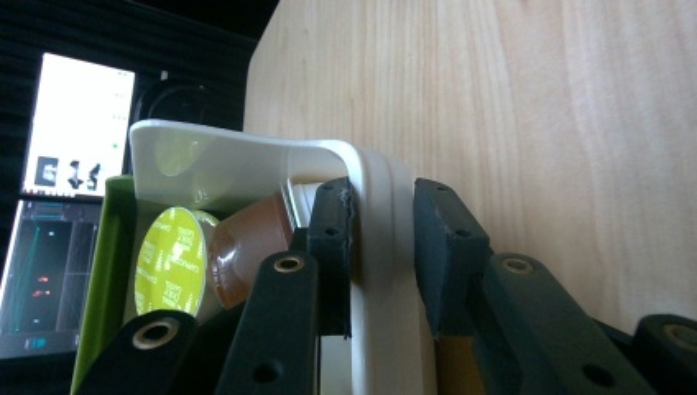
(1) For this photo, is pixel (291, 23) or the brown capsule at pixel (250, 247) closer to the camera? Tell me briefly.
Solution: Pretty sure it's the brown capsule at pixel (250, 247).
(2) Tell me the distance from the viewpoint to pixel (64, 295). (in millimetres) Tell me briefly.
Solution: It's 1402 mm away.
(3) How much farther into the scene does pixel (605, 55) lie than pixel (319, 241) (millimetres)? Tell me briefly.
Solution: Depth difference is 32 mm.
